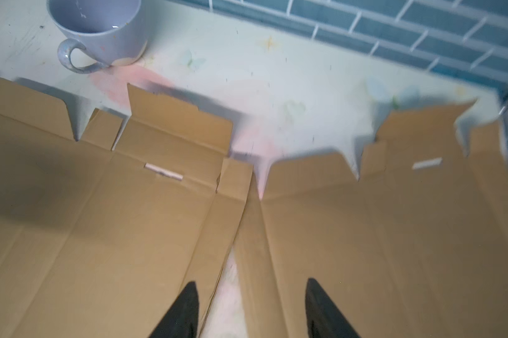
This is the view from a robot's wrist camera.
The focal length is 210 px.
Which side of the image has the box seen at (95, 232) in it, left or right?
left
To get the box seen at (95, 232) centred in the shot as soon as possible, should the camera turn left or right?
left
